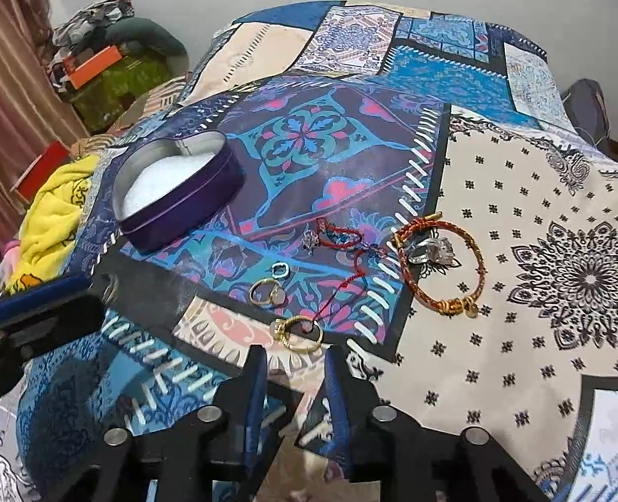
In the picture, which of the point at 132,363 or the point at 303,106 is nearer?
the point at 132,363

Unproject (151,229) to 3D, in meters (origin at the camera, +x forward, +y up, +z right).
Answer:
(0.179, 0.016, -0.101)

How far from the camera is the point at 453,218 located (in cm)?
17.7

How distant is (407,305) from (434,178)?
9.2 centimetres

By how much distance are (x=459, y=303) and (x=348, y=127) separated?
5.82 inches

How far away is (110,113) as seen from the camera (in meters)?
1.278

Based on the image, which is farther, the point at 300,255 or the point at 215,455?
the point at 300,255

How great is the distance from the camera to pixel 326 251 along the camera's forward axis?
0.585 feet

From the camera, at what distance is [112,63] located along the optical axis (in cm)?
107.9

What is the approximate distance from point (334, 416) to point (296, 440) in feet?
0.132

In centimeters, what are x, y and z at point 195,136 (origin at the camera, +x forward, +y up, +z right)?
(21.8, 9.2, -8.7)

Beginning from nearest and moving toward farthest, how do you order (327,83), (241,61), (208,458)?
1. (208,458)
2. (327,83)
3. (241,61)

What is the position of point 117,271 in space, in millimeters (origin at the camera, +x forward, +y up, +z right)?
(185, -12, -134)

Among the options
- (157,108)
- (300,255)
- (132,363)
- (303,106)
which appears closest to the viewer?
(132,363)

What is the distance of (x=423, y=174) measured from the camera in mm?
190

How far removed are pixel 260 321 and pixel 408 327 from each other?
7.5cm

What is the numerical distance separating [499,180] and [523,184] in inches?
0.80

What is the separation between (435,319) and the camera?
0.468 feet

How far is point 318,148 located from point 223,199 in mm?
77

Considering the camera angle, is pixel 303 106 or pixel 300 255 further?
pixel 303 106

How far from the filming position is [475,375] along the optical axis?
0.396 ft

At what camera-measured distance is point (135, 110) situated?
960 mm

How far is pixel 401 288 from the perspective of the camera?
0.155 m
